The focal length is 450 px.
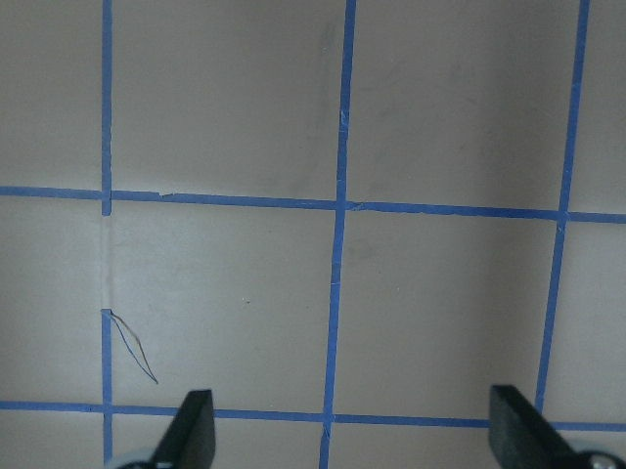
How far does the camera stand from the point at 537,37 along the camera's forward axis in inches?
18.15

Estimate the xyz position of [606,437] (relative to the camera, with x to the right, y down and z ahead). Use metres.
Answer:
(0.337, 0.235, 0.522)

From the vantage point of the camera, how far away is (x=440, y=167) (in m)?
0.478

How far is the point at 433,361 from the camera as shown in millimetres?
506

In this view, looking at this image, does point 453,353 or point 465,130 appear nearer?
point 465,130

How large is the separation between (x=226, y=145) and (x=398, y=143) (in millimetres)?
179

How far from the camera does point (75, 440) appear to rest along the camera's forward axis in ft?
1.683

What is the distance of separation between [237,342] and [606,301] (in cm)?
41.0

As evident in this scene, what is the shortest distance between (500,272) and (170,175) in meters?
0.367

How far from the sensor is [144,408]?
1.670 feet

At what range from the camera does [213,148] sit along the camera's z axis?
0.472m

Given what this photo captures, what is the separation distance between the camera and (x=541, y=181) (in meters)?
0.481

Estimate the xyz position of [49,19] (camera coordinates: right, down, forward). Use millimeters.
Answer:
(-265, -216, 451)

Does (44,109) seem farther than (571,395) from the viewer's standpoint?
No

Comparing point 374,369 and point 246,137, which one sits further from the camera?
point 374,369

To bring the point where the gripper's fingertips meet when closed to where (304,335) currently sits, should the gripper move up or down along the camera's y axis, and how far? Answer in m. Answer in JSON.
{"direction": "down", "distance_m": 0.054}

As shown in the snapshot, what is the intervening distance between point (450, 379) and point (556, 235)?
195 millimetres

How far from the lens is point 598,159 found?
0.479m

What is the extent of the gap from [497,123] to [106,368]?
497mm

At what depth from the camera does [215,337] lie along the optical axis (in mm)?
499

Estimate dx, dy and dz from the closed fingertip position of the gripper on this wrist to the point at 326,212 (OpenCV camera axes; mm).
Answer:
(0, -81, 322)

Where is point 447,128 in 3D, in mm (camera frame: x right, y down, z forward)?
(137, -110, 472)

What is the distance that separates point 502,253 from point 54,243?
47.9cm

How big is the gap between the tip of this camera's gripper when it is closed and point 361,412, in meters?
0.384

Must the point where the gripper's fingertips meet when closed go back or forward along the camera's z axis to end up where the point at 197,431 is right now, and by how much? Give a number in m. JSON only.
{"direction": "back", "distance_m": 0.034}
